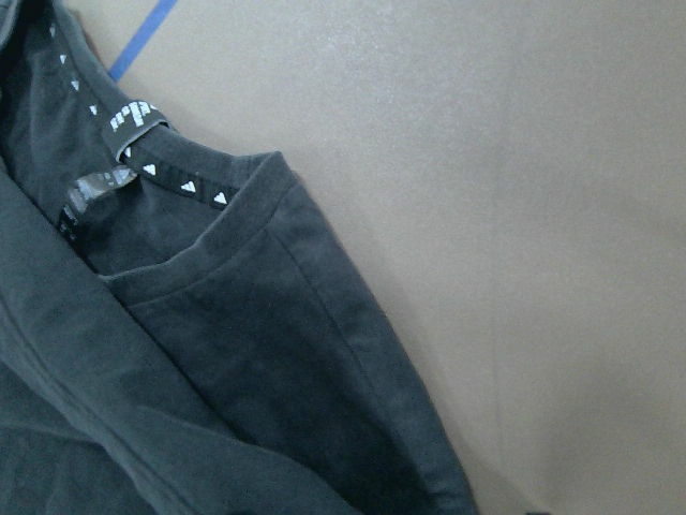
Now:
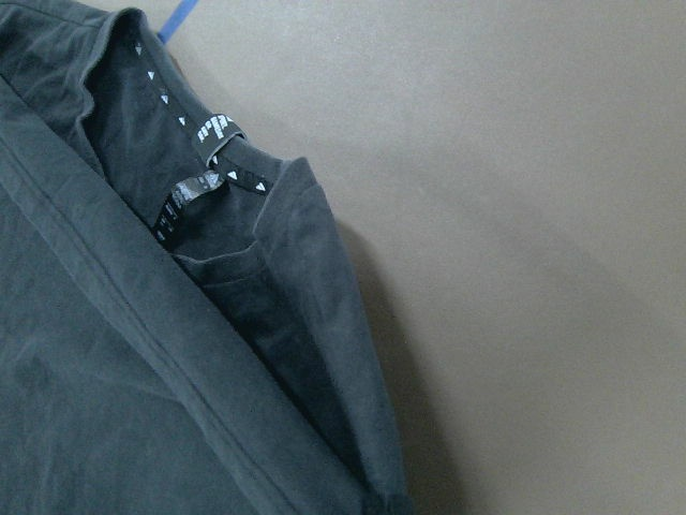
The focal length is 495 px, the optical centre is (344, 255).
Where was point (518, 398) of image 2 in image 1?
out of view
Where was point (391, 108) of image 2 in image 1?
[478, 71]
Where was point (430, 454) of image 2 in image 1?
out of view
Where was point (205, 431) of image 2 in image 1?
out of view
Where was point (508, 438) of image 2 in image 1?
out of view
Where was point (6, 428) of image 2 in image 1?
out of view
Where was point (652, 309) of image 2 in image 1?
out of view
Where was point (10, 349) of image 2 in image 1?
out of view
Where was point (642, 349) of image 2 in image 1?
out of view
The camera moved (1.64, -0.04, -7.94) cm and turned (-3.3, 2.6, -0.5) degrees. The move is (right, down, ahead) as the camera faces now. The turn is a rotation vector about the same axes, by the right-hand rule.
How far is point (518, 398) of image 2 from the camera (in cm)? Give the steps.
In image 1: out of view, so can't triangulate
Depth ≈ 22.2 cm
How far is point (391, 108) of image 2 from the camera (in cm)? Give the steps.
In image 1: (478, 71)
Lens distortion: small
Without the rotation = (478, 71) rotated by (3.3, -2.6, 0.5) degrees = (459, 41)
Disparity in x = 459 − 391 = 68 px
Pixels from centre = 459 − 344 = 115 px
Depth = (focal length × move right − pixels from centre × move ahead) ÷ disparity = (495 × 1.64 − 115 × (-7.94)) ÷ 68 = (811.8 − (-913.1)) ÷ 68 = 1724.9 ÷ 68 = 25.4 cm
